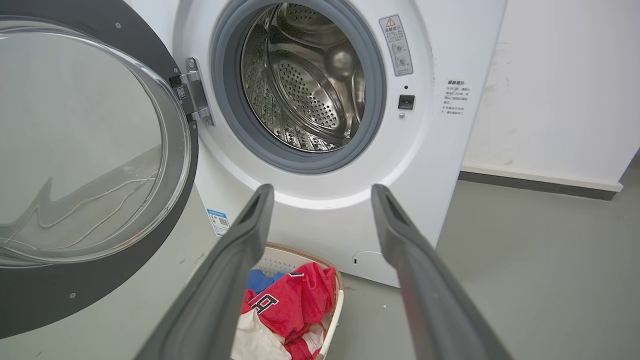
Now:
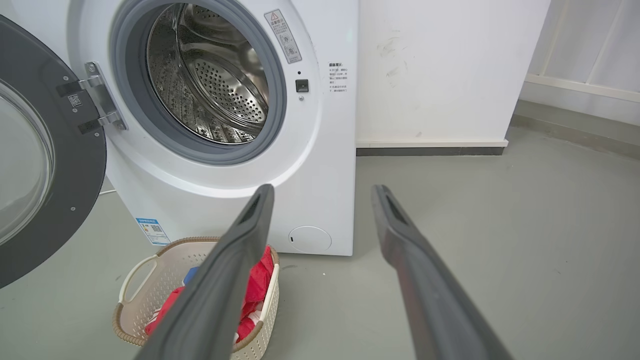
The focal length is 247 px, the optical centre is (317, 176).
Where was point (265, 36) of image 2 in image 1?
[375, 43]
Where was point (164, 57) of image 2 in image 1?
[253, 56]
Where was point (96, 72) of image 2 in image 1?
[194, 67]
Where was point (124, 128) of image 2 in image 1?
[211, 124]
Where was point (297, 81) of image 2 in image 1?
[401, 96]
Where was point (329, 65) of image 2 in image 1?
[448, 82]
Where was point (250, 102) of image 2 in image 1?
[326, 107]
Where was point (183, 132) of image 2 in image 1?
[262, 133]
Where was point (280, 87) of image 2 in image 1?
[379, 100]
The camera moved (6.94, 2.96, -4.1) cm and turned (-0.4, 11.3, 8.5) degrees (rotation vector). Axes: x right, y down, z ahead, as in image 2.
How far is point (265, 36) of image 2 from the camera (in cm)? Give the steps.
In image 1: (375, 43)
Lens distortion: small
Corrected for the turn = (375, 43) rotated by (0.4, -11.3, -8.5) degrees = (306, 40)
Disparity in x = 306 − 265 = 41 px
Pixels from centre = 306 − 317 = -11 px
Depth = (focal length × move right − pixels from centre × move ahead) / disparity = (247 × 6.94 − (-11) × (-4.1)) / 41 = (1714.18 − 45.1) / 41 = 1669.08 / 41 = 40.7 cm
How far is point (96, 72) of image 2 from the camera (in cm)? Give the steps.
In image 1: (194, 67)
Lens distortion: too large to triangulate
Depth ≈ 46.8 cm
